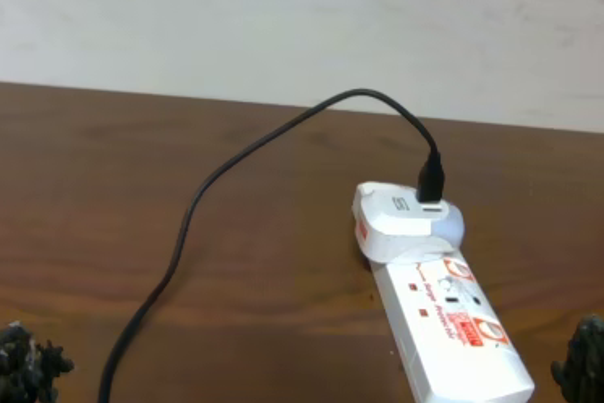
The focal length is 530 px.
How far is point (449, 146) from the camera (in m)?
0.587
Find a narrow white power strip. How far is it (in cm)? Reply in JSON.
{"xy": [473, 386], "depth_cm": 27.6}
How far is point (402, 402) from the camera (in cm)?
29.0
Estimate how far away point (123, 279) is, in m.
0.345
